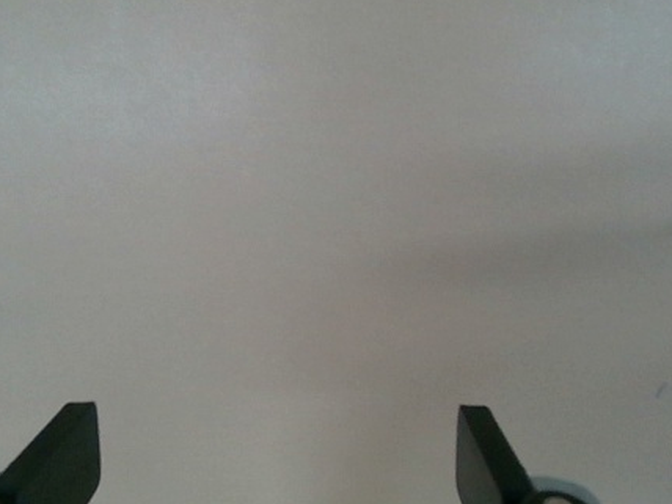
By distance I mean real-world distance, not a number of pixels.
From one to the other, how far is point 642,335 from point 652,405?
0.081 metres

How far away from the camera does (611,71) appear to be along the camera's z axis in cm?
59.6

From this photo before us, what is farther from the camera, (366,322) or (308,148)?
(366,322)

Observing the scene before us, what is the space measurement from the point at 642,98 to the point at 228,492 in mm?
606

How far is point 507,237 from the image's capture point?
24.90 inches

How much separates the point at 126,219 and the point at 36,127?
0.130m

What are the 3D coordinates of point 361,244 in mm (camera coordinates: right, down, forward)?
(26, -9, 633)

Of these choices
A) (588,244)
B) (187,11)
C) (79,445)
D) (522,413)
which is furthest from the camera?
(522,413)

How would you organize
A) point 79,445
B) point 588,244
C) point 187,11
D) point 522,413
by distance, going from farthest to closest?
1. point 522,413
2. point 588,244
3. point 187,11
4. point 79,445

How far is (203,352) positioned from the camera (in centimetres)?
65.9

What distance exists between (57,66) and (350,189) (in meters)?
0.322

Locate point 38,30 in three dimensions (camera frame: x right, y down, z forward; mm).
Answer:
(-298, -221, 583)

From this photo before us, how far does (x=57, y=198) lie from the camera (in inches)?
24.46

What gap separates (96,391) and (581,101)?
0.595 metres

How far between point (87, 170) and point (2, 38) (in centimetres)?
15.5

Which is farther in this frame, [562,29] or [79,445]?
[562,29]

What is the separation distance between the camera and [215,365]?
66.2 centimetres

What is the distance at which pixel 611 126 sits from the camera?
60.8 centimetres

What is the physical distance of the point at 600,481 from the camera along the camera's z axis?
693 millimetres

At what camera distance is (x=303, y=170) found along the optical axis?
616mm

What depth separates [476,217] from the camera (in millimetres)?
628

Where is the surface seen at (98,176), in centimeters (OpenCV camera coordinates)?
(-24.6, -7.8, 61.6)

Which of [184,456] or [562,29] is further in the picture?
[184,456]
